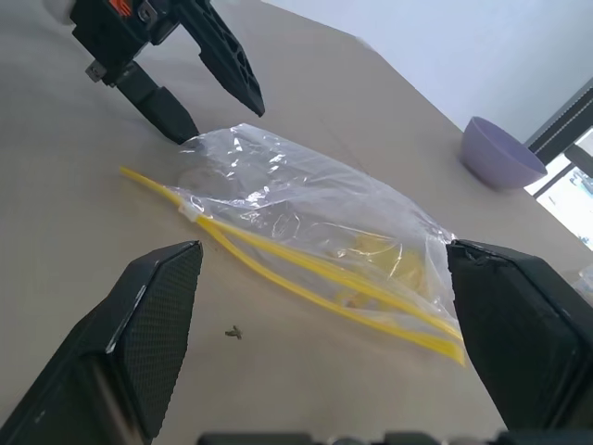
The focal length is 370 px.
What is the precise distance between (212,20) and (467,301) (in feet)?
0.631

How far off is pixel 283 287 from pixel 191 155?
115 mm

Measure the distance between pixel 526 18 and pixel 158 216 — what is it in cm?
103.5

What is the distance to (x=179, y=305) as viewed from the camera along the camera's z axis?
8.5cm

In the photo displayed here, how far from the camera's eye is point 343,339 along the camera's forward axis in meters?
0.206

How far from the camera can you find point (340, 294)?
0.738 feet

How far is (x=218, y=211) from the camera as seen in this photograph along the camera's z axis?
221mm

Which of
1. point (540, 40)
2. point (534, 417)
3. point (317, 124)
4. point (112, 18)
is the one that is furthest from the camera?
point (540, 40)

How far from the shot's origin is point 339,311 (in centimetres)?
21.8

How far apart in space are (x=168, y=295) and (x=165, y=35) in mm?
187

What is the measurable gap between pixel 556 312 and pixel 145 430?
77 millimetres

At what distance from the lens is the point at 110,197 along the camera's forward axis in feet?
0.657

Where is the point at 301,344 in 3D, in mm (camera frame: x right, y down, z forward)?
(4, 64, 192)

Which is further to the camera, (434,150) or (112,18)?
(434,150)

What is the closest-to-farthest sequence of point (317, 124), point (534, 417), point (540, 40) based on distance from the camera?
1. point (534, 417)
2. point (317, 124)
3. point (540, 40)

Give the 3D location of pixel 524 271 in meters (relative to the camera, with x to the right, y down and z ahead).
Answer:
(0.045, 0.009, 0.071)

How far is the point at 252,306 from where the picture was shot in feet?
0.638

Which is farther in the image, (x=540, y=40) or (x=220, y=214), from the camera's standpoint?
(x=540, y=40)

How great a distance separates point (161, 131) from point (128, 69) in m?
0.042

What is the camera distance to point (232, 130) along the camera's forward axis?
282 millimetres

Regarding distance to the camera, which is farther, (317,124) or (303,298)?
(317,124)

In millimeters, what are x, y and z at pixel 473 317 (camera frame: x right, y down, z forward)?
(42, 22, 85)

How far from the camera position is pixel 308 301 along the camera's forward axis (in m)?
0.214
